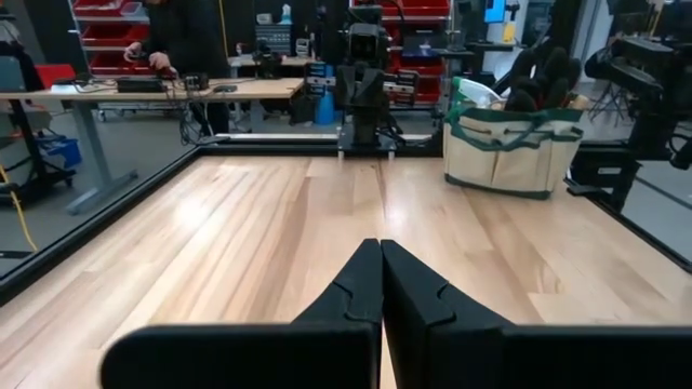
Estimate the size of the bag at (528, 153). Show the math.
Physical size ≈ 19.5 cm
Endpoints: (445, 150), (574, 155)
Size in the image = √((574 - 445)² + (155 - 150)²) = 129 px
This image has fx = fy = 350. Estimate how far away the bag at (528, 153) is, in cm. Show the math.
Distance = focal length × physical size / size in the image = 350 × 19.5 / 129 = 52.9 cm
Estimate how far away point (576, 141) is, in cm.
53.2
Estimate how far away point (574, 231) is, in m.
0.473
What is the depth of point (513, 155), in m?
0.526
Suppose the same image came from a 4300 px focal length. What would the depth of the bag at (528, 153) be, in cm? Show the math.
Distance = focal length × physical size / size in the image = 4300 × 19.5 / 129 = 650.0 cm
